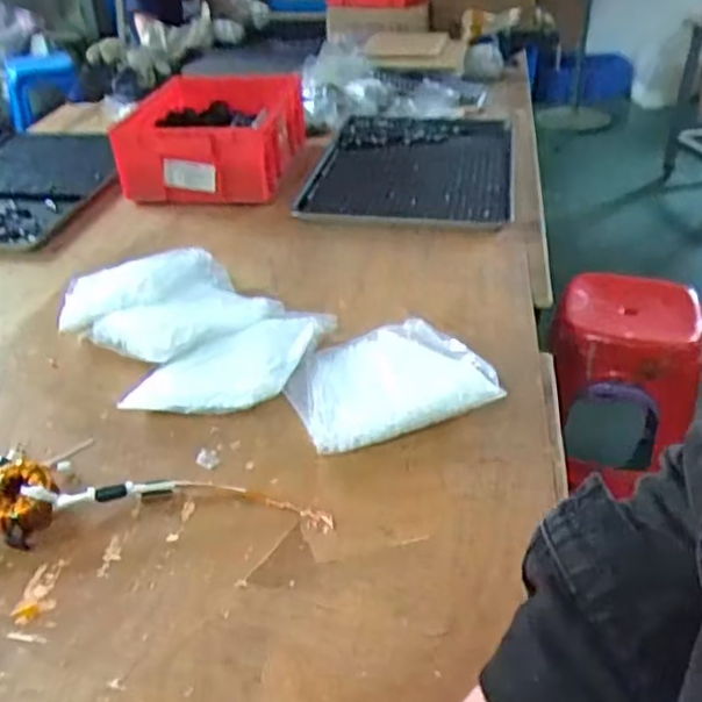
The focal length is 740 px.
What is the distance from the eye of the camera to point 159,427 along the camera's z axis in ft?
2.747

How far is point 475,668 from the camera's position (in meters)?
0.592

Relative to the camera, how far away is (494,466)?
0.784 m

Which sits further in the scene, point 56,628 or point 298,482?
point 298,482

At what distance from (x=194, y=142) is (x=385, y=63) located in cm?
81.0

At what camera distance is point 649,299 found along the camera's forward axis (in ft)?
5.061

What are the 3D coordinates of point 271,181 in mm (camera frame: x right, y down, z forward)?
(-148, -314, 1366)

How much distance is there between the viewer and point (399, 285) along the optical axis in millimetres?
1065

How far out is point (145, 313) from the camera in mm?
981

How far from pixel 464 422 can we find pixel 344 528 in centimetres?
20.0

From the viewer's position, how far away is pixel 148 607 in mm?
660

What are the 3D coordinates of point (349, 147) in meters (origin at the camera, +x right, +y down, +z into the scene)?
(-0.004, -0.446, 1.609)

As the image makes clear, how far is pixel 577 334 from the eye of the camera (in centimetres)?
150.4

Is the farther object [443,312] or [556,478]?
[443,312]

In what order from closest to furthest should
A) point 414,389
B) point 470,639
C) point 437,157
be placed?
point 470,639, point 414,389, point 437,157

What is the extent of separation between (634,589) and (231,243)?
974mm

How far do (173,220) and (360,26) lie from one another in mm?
1186

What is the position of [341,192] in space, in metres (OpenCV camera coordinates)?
(-0.019, -0.298, 1.383)

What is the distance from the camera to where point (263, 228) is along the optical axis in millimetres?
1247

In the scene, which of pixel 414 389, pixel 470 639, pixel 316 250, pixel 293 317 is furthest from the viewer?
pixel 316 250

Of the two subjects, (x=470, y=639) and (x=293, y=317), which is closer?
(x=470, y=639)

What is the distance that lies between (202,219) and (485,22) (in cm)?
127.2

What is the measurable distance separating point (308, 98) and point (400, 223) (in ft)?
2.226
